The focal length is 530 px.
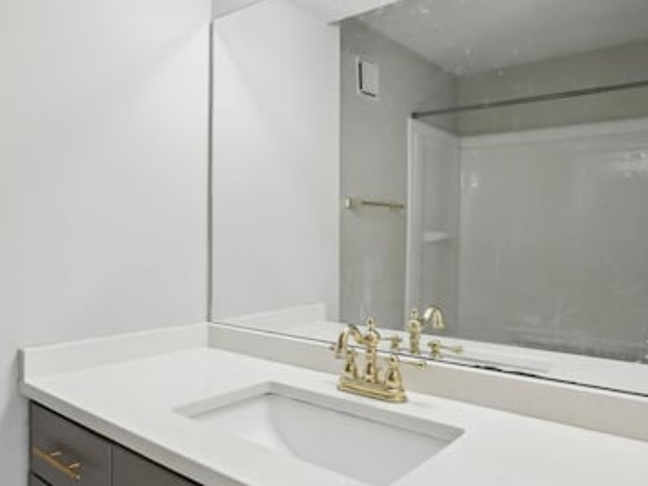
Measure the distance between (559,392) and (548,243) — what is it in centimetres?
32

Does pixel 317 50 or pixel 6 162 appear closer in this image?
pixel 6 162

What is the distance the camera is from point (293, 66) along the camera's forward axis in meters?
1.68

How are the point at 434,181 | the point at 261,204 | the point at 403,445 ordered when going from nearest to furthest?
the point at 403,445, the point at 434,181, the point at 261,204

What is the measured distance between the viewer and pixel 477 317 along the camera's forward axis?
4.31 feet

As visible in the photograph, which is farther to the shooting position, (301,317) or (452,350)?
(301,317)

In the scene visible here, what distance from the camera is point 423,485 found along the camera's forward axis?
2.61ft

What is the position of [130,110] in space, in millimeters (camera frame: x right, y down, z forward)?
(-549, -375, 1421)

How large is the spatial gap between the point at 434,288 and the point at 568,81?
0.54 m

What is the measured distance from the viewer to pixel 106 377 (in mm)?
1246

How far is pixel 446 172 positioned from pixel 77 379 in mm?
1061

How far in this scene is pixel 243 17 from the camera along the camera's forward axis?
5.42 feet

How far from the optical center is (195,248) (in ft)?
5.40

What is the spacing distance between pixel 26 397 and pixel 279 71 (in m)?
1.20

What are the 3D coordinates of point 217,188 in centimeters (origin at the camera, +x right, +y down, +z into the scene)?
(-35, -18, 169)

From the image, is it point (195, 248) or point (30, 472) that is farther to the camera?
point (195, 248)

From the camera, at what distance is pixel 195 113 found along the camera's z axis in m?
1.64

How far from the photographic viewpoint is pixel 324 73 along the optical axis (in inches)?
64.7

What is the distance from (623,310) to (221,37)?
4.38 feet

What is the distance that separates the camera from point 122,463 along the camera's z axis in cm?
95

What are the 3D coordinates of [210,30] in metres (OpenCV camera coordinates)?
(-0.38, -0.70, 1.69)

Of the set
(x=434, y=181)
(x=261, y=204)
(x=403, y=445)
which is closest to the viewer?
(x=403, y=445)

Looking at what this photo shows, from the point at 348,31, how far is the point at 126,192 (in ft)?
2.60
